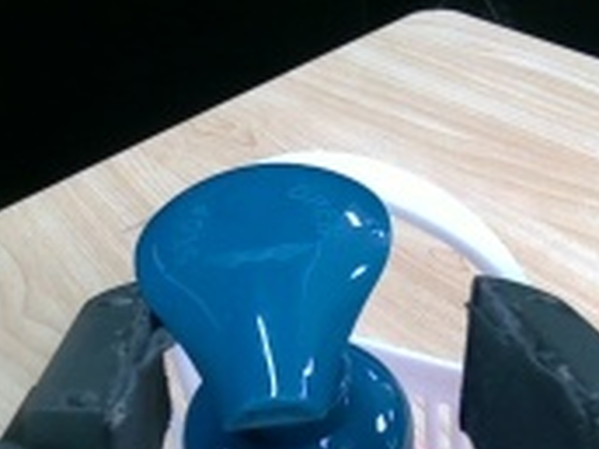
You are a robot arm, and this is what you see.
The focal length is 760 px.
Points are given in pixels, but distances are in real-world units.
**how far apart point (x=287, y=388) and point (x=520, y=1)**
143.0 cm

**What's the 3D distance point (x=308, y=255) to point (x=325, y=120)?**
36.9 cm

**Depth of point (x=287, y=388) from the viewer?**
7.7 cm

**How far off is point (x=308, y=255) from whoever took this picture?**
8.7 cm

